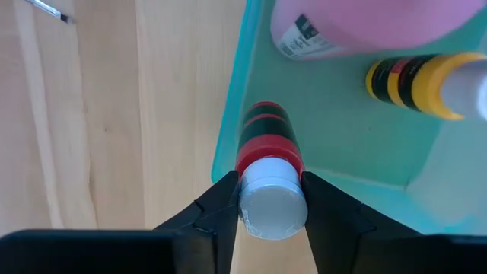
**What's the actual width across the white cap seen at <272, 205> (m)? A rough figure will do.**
0.02 metres

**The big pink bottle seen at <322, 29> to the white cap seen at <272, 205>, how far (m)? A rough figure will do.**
0.06 metres

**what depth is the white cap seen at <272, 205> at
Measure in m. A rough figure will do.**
0.09 metres

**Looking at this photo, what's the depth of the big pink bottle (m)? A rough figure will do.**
0.07 metres

